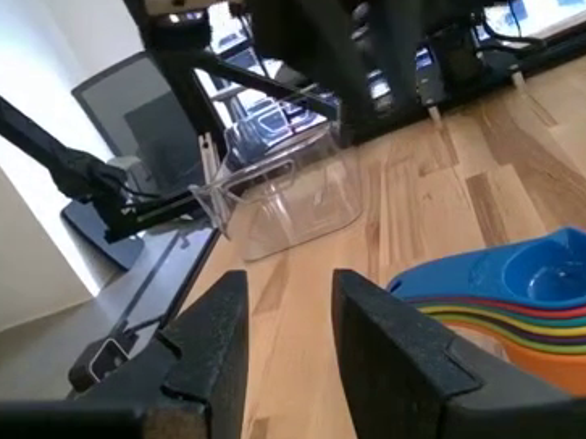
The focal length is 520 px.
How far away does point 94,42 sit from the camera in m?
3.302

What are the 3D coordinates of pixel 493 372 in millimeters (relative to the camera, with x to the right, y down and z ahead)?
(24, 19, 68)

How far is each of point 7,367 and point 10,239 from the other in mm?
749

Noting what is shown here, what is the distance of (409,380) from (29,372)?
122.76 inches

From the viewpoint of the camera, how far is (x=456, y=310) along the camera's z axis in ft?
0.911

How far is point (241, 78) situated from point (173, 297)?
13.38 inches

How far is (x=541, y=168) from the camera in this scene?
0.489 m

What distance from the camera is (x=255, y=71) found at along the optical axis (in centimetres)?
76.1

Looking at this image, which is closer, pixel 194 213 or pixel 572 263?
pixel 572 263

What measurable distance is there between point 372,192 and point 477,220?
0.534 feet

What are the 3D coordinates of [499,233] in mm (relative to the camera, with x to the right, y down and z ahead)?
(163, 10, 433)

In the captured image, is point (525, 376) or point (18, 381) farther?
point (18, 381)

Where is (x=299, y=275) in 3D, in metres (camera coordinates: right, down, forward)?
(0.005, 0.054, 0.519)

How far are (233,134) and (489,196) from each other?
431mm

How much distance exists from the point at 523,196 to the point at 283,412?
0.892ft

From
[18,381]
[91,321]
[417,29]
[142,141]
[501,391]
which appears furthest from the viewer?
[91,321]

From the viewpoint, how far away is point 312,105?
754 millimetres

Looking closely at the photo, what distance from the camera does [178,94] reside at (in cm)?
77.8

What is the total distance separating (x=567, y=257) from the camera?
271 mm

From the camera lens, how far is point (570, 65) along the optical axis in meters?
0.668

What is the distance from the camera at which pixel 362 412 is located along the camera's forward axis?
90 millimetres

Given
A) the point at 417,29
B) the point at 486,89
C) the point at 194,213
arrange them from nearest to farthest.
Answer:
1. the point at 417,29
2. the point at 486,89
3. the point at 194,213

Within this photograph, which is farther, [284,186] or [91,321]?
[91,321]
